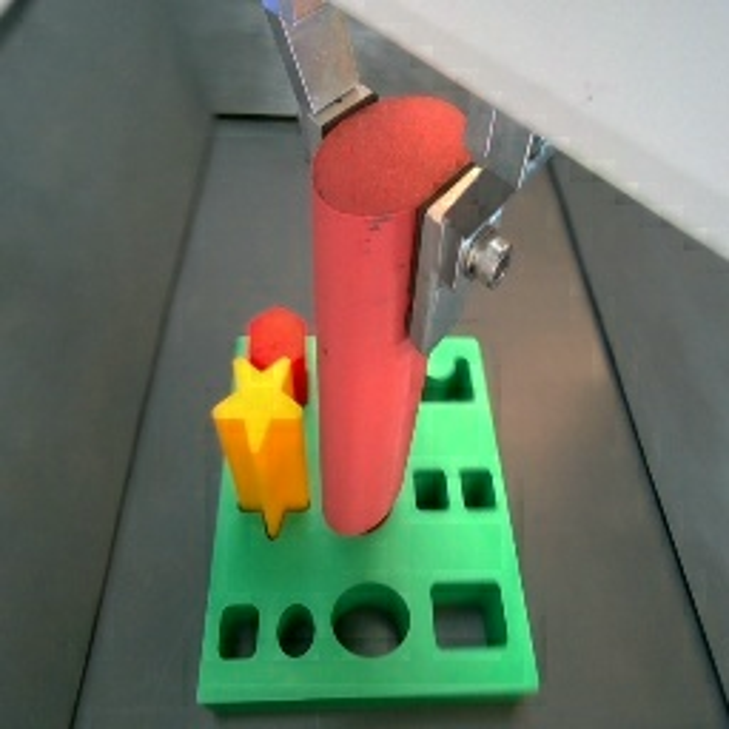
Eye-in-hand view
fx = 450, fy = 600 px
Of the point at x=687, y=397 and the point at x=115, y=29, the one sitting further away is the point at x=115, y=29.
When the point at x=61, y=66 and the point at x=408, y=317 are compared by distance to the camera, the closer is the point at x=408, y=317.
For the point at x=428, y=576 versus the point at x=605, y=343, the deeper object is the point at x=605, y=343.
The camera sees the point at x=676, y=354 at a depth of 44 centimeters.
